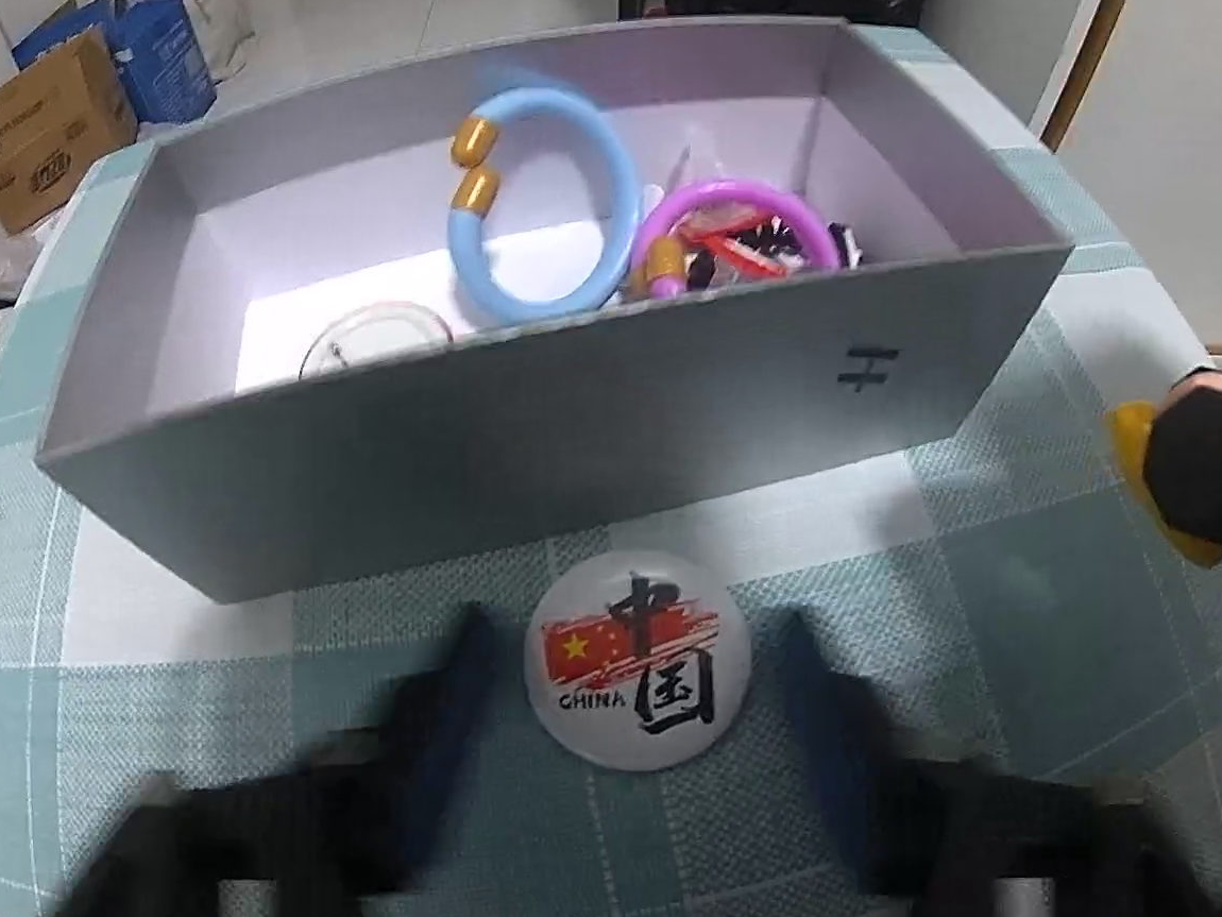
Q1. Does the round white badge at (x=635, y=642) measure under 0.06 meters across? Answer in JSON.
A1. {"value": true}

Q2. In the image, is the round white badge at (x=635, y=642) down or up with respect to the grey box at (x=506, y=436)? Answer in JSON.
A2. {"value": "down"}

